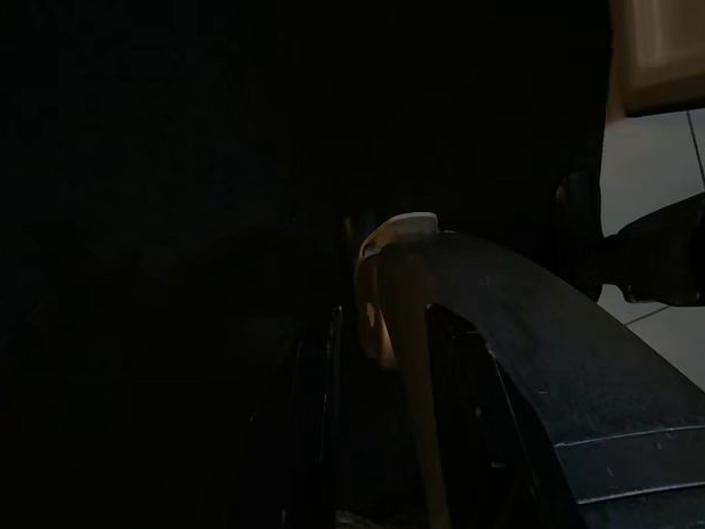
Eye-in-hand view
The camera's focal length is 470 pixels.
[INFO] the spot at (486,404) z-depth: 7.8 centimetres.
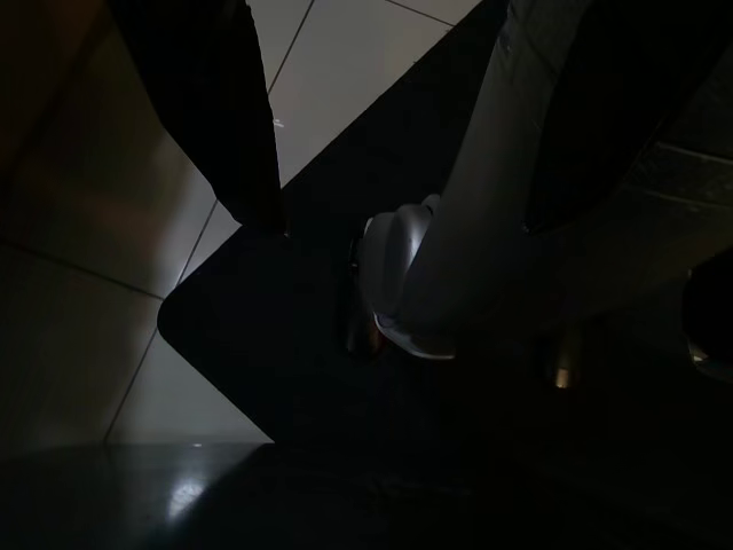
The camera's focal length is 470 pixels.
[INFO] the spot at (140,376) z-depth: 54.6 centimetres.
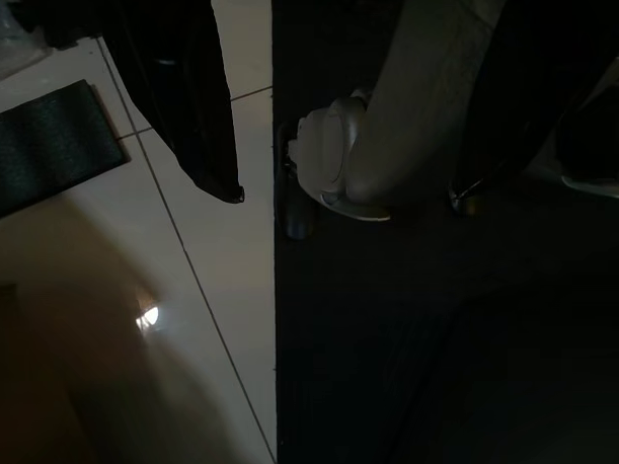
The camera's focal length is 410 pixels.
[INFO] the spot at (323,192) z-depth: 36.7 centimetres.
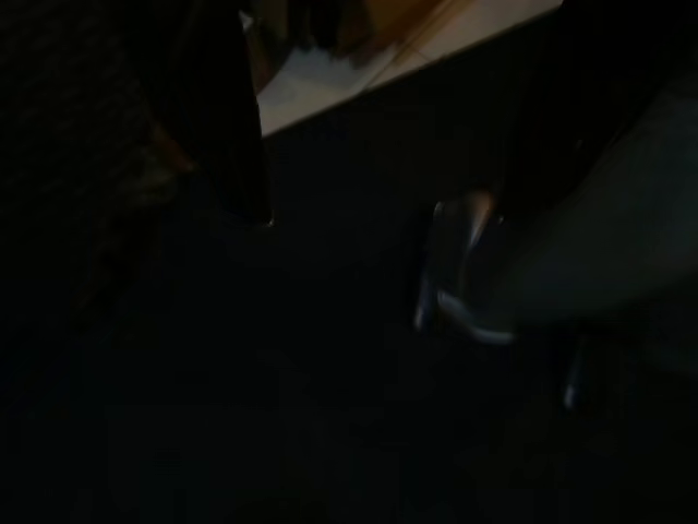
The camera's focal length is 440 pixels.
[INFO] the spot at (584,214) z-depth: 12.8 centimetres.
